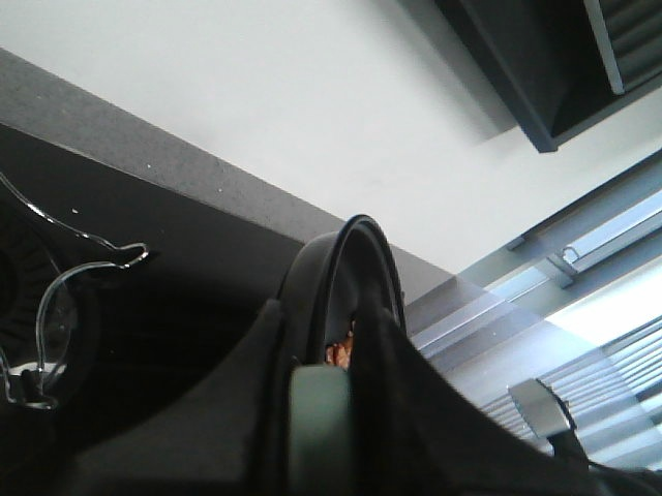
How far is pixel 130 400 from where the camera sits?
0.343 metres

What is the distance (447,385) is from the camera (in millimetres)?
88

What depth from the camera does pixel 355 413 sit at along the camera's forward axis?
0.317 ft

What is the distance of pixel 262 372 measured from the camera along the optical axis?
87mm

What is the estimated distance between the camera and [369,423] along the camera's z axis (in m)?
0.091

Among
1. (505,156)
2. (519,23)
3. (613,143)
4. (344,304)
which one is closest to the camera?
(344,304)

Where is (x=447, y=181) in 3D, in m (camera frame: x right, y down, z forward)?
(0.193, -0.073, 0.846)

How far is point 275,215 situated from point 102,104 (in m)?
0.246

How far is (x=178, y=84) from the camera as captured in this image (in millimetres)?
529

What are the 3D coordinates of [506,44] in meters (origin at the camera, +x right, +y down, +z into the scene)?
(0.200, -0.207, 0.586)

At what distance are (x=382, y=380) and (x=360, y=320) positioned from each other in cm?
3.1

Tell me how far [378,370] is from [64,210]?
0.371 meters

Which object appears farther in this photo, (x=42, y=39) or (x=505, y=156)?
(x=505, y=156)

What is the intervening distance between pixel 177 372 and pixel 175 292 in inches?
2.86

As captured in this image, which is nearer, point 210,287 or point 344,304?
point 344,304

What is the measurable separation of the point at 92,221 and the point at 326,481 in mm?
379

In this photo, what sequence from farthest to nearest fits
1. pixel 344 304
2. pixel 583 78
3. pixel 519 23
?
pixel 583 78, pixel 519 23, pixel 344 304

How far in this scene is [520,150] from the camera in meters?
0.846

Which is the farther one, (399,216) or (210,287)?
(399,216)

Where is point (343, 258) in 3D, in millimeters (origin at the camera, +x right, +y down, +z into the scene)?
(6, 17, 260)

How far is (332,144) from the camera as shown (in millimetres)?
680

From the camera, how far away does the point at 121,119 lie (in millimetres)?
528

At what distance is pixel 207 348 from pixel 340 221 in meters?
0.436
